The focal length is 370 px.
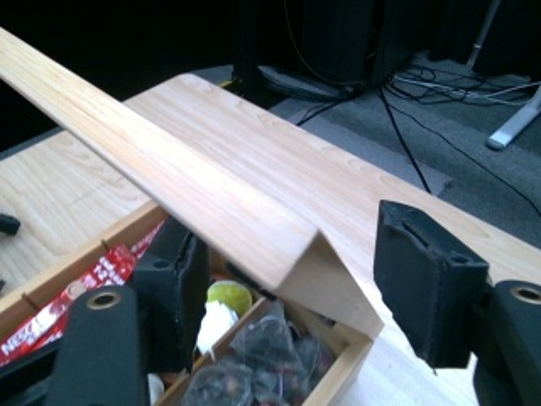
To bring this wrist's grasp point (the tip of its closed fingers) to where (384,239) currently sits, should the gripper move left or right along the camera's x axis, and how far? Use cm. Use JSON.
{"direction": "right", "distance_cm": 2.2}

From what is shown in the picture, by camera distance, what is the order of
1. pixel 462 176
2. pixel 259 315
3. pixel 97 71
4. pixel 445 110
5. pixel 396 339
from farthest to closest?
pixel 445 110 → pixel 462 176 → pixel 97 71 → pixel 396 339 → pixel 259 315

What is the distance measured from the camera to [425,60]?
6.578ft

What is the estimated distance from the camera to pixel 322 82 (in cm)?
170.2

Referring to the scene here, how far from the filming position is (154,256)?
0.073 meters

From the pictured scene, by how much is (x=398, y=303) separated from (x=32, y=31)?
1249mm

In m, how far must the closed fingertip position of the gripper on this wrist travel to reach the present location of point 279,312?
0.172

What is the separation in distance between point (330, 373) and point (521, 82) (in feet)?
6.795

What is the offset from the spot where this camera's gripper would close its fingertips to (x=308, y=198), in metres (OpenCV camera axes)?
(0.039, -0.012, 0.332)

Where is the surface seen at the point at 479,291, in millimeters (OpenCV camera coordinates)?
(40, 17, 70)

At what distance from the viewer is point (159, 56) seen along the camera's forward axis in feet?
4.459

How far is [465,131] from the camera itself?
1580 mm

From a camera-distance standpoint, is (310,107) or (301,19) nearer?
(301,19)

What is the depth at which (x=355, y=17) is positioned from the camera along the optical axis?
1.418 metres

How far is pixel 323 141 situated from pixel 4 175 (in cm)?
43.4

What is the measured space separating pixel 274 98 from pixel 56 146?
1351mm

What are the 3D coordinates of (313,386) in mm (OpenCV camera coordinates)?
(30, 128, 256)

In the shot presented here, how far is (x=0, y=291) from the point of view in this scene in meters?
0.360

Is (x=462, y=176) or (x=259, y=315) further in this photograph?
(x=462, y=176)

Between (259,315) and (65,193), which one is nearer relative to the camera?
(259,315)

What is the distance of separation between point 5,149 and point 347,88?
1.395 m

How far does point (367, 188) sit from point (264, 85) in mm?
1430

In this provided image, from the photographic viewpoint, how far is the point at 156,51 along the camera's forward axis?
133.6 centimetres

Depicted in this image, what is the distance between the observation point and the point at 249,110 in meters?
0.572

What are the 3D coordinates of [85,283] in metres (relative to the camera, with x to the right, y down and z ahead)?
(-0.151, 0.066, 0.297)

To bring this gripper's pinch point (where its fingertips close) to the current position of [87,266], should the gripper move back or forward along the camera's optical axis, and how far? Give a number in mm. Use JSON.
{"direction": "forward", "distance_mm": 193}

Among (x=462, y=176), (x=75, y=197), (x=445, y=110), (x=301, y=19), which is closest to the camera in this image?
(x=75, y=197)
